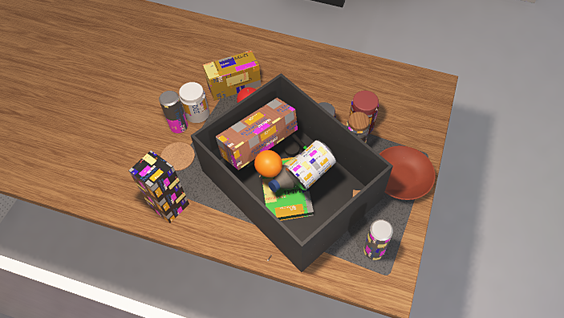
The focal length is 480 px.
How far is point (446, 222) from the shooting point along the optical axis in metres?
2.11

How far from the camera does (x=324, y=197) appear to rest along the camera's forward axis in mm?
1280

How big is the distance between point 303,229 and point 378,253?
204 millimetres

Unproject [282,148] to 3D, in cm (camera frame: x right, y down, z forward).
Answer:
(0.3, -3.1, 136.8)

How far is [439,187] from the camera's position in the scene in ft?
7.25

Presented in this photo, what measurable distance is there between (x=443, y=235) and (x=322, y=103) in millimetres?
1087

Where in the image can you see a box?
(257, 132)

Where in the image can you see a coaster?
(179,155)

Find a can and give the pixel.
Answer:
(310, 165)

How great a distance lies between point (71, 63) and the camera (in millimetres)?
1566

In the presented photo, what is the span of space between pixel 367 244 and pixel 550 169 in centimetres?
155.9

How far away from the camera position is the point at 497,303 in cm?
191.1

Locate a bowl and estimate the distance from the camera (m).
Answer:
(408,173), 1.311 m

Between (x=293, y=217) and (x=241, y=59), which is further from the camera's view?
(x=241, y=59)

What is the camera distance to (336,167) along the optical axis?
132.8 cm

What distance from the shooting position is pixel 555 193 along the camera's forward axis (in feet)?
7.13

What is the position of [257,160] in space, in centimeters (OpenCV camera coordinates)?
(-6.1, 0.3, 118.2)

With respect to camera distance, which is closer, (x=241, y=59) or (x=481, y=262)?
(x=241, y=59)

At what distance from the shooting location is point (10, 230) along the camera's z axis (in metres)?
2.16

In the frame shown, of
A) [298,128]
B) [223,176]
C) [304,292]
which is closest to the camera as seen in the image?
[223,176]

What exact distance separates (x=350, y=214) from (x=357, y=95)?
0.35m
